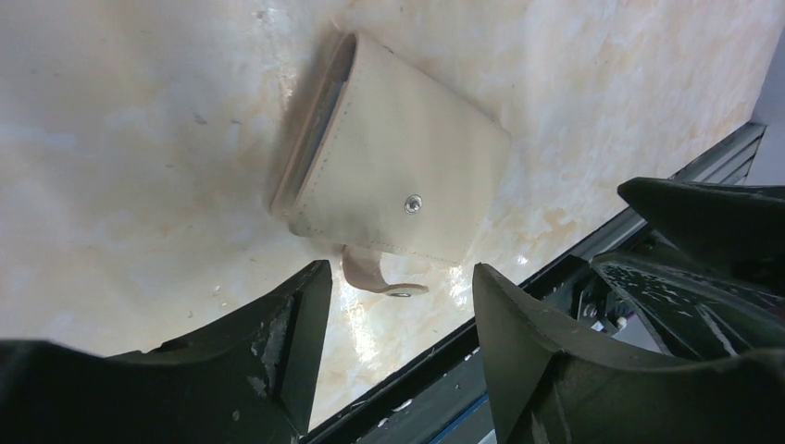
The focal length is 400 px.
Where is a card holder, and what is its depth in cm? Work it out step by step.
Pixel: (398, 177)
Endpoints: (343, 254), (437, 82)
Size in the image = √((437 − 343)² + (254 − 82)²) = 196 px
Real size ≈ 8.6 cm
Depth = focal length × real size / size in the image = 400 × 8.6 / 196 = 17.6 cm
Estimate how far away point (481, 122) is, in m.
0.188
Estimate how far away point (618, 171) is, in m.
0.324
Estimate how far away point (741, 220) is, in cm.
16.2
